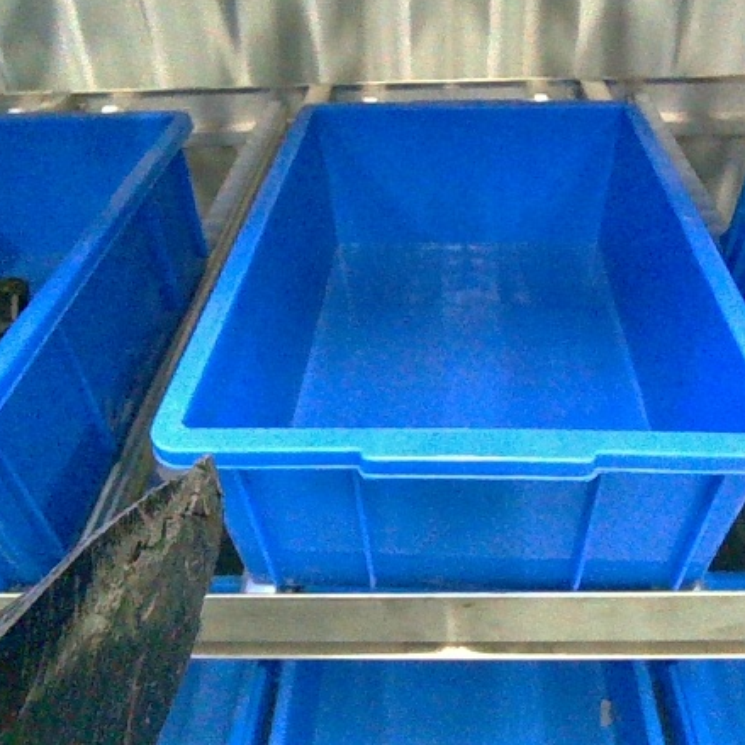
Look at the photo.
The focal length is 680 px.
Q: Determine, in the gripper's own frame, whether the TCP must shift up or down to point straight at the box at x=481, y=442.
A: Down.
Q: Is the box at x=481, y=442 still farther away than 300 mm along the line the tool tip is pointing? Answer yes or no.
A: No.
